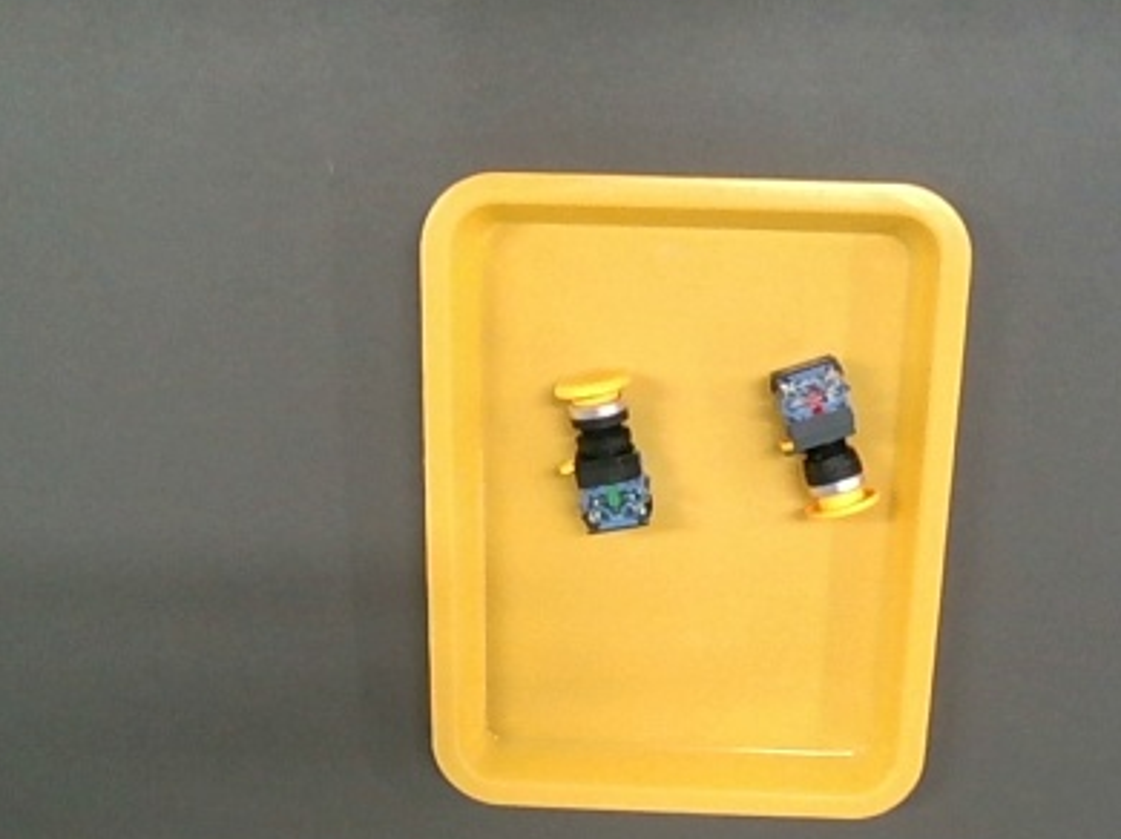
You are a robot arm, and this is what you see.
1. In the real world, how wide is the yellow tray located at (679, 653)?
10.5 inches.
2. distance from camera to the yellow tray located at (679, 653)?
24.3 inches.
